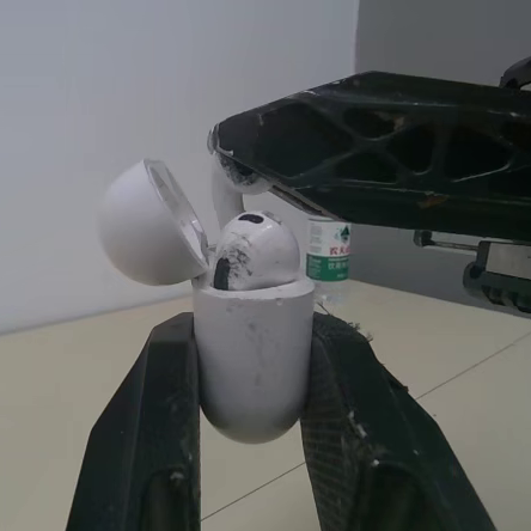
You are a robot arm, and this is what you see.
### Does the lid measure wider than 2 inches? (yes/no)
No

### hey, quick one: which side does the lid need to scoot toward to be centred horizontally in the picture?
Right

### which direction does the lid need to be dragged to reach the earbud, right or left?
Right

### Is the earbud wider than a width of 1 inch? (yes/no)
No

